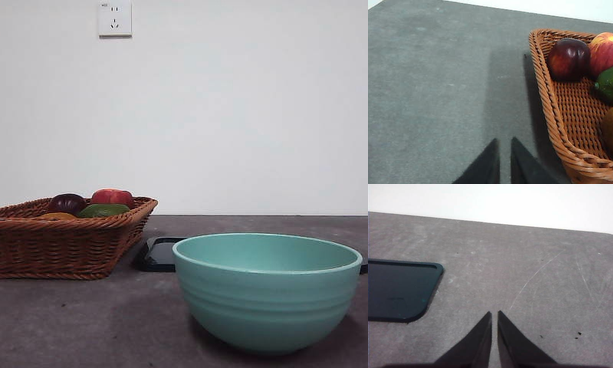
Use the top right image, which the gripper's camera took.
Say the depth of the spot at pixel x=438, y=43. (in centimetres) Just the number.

47.9

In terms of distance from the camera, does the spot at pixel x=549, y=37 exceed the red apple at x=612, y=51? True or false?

True.

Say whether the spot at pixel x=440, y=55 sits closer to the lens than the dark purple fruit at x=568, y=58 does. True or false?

False.

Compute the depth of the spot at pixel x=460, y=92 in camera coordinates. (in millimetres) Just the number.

361

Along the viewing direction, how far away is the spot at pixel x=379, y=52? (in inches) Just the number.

16.8

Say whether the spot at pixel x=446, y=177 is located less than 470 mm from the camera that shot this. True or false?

True.

